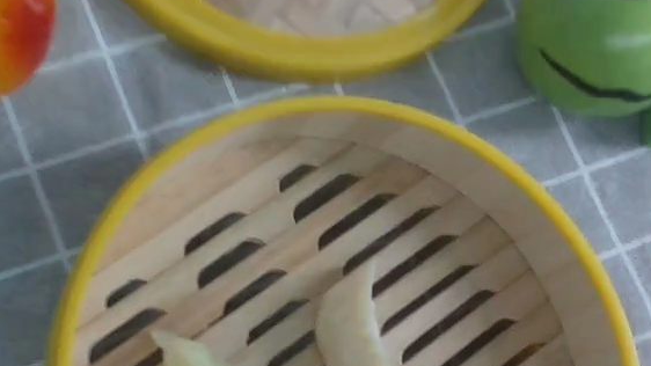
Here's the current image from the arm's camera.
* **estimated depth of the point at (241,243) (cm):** 41.6
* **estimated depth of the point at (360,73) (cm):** 47.0
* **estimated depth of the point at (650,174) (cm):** 52.2
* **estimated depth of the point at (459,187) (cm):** 43.5
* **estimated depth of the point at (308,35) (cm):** 45.2
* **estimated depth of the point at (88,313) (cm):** 38.0
